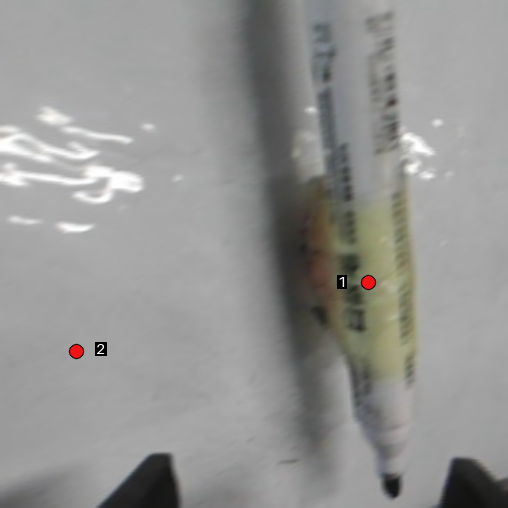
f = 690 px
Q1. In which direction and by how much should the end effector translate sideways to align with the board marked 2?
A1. left 4.5 cm

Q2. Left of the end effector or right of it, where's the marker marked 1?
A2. right

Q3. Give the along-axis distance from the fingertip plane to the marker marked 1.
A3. 4.3 cm

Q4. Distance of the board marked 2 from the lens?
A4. 13.3 cm

